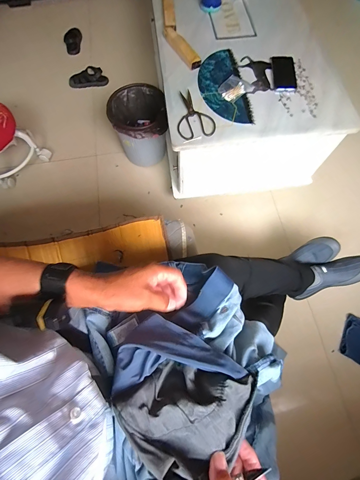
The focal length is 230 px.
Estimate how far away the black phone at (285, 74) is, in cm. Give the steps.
Edge pixels: (283, 56), (283, 91)
True size parallel to the image plane: about 12.2 cm
Apparent size = 91 - 56 = 35 px
Distance from the camera = focal length * true size / apparent size = 230 * 12.2 / 35 = 80.2 cm
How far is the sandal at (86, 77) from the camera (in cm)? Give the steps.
Edge pixels: (68, 82), (108, 79)
True size parallel to the image plane: about 22.3 cm
Apparent size = sqrt((108 - 68)^2 + (82 - 79)^2) = 40 px
Distance from the camera = focal length * true size / apparent size = 230 * 22.3 / 40 = 128.2 cm
